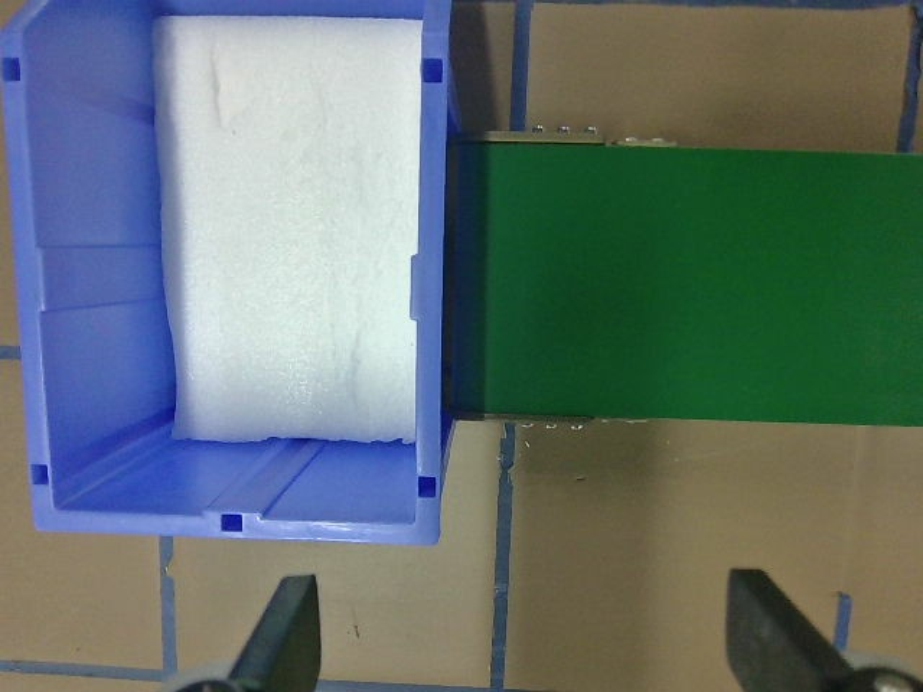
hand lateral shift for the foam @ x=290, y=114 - 4.6 inches to the left.
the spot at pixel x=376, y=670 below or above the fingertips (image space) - Below.
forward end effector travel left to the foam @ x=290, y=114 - 10.0 inches.
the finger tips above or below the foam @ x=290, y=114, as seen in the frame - Below.
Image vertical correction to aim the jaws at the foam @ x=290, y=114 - Up.
